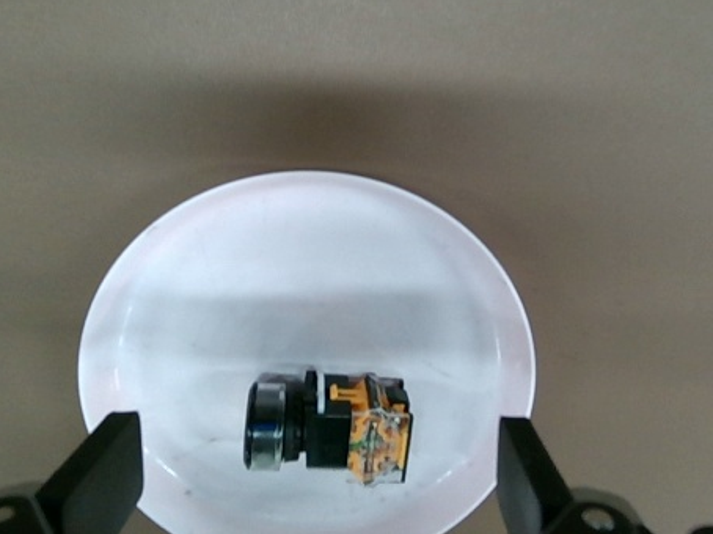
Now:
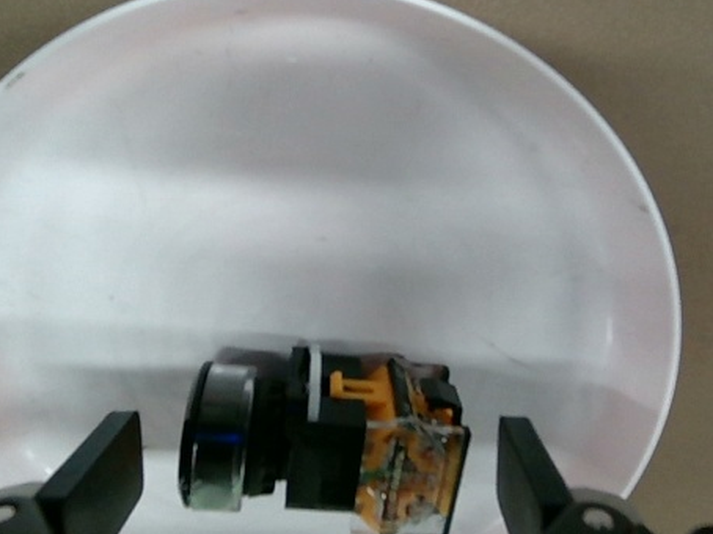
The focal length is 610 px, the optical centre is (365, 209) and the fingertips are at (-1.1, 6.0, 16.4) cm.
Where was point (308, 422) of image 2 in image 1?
[318, 415]
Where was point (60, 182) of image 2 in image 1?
[165, 279]
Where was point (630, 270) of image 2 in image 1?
[505, 317]
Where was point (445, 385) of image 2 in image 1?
[400, 390]
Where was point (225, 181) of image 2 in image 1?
[263, 274]
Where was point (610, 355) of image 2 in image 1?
[500, 367]
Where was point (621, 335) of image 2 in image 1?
[504, 354]
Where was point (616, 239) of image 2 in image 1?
[495, 299]
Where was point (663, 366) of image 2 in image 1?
[527, 372]
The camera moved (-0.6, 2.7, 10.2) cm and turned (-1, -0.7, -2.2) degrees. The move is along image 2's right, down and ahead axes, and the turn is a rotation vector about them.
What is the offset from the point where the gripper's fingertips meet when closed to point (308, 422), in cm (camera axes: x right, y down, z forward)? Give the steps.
In image 1: (318, 415)
Lens distortion: small
Without the rotation = (318, 415) rotated by (1, 0.7, 2.2) degrees = (318, 401)
Shift in y = 401 - 422 = -21 px
Pixels from centre = 401 - 209 = 192 px
Depth = (focal length × move down - pixels from centre × move ahead) / shift = (610 × 2.7 - 192 × 10.2) / (-21) = (1647 - 1958.4) / (-21) = -311.4 / (-21) = 14.8 cm
Right of the camera = (x - centre x) × depth / focal length = (308 - 365) × 14.8 / 610 = -1.4 cm
Down from the camera = (y - centre y) × depth / focal length = (422 - 209) × 14.8 / 610 = 5.2 cm
Offset = (right, down, depth) - fingertips = (-1.4, 5.2, 14.8) - (-1.1, 6.0, 16.4) = (-0.3, -0.8, -1.6) cm
Between the fingers? yes
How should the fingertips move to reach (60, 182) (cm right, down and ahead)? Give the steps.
In image 1: (165, 279)
Lens distortion: small
Without the rotation = (165, 279) rotated by (1, 0.7, 2.2) degrees = (171, 260)
Shift in x = 171 - 60 = 111 px
Pixels from centre = 171 - 365 = -194 px
Depth = (focal length × move right - pixels from centre × move ahead) / shift = (610 × (-0.6) - (-194) × 10.2) / 111 = (-366 - (-1978.8)) / 111 = 1612.8 / 111 = 14.5 cm
Right of the camera = (x - centre x) × depth / focal length = (60 - 365) × 14.5 / 610 = -7.2 cm
Down from the camera = (y - centre y) × depth / focal length = (182 - 209) × 14.5 / 610 = -0.6 cm
Offset = (right, down, depth) - fingertips = (-7.2, -0.6, 14.5) - (-1.1, 6.0, 16.4) = (-6.1, -6.6, -1.9) cm
Between the fingers? no
